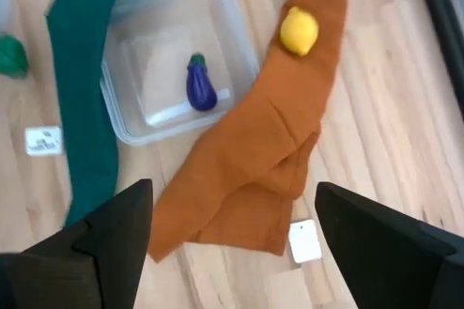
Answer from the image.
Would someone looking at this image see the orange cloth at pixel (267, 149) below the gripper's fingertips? No.
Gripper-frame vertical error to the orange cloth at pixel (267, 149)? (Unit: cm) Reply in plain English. The TCP, moving up or down in the end effector's frame to center on the orange cloth at pixel (267, 149), needs to go 7.1 centimeters down.
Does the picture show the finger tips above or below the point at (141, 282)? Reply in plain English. The finger tips appear above the point at (141, 282) in the picture.
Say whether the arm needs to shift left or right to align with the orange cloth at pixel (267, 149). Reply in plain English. Relative to the gripper, the orange cloth at pixel (267, 149) is on the right.
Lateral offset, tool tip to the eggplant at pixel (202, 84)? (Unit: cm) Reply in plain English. The horizontal offset in the image from the tool tip to the eggplant at pixel (202, 84) is 1.2 centimeters left.
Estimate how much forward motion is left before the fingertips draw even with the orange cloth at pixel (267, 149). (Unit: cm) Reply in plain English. The fingertips would draw level with the orange cloth at pixel (267, 149) after a forward move of 22.0 centimeters.
